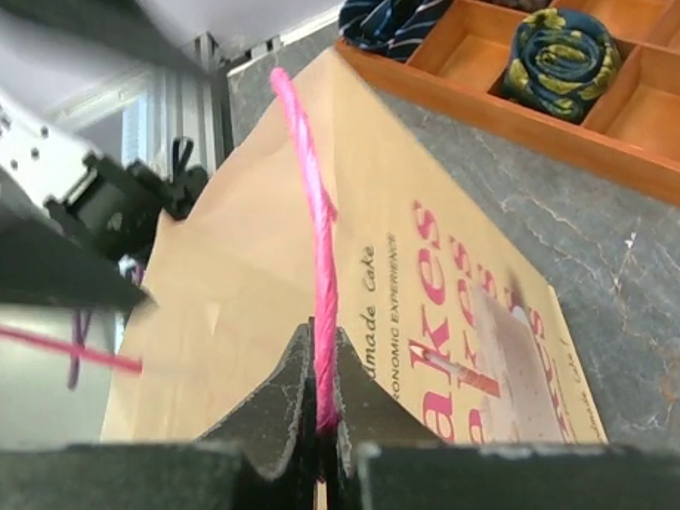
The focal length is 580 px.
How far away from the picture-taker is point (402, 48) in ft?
1.733

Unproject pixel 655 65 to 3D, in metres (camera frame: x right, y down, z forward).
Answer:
(0.241, -0.145, 0.444)

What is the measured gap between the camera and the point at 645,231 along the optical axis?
425 millimetres

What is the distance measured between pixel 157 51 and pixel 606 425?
0.363 m

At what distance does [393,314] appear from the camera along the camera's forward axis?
0.664ft

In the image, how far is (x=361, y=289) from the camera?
7.61 inches

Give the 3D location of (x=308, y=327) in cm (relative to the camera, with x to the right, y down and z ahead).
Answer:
(-0.8, 1.8, 14.6)

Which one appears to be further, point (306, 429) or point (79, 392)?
point (79, 392)

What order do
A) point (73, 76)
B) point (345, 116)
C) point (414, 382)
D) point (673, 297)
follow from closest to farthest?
point (414, 382), point (345, 116), point (673, 297), point (73, 76)

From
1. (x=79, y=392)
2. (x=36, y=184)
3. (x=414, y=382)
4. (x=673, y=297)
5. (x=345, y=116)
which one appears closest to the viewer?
(x=414, y=382)

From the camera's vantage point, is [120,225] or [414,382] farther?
[120,225]

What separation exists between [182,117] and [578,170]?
447 mm

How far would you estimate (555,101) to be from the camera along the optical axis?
440 mm

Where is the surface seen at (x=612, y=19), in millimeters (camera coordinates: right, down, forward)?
(239, -206, 509)

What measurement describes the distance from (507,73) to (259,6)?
38.2cm

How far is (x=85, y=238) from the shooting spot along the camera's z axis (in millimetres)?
458

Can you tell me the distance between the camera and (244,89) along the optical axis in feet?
2.182

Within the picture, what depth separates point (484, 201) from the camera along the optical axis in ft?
1.598

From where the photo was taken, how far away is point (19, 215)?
201 millimetres

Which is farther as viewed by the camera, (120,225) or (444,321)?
(120,225)

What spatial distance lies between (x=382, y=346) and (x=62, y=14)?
130 millimetres

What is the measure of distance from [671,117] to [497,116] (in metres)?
0.131

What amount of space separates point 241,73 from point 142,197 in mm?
271
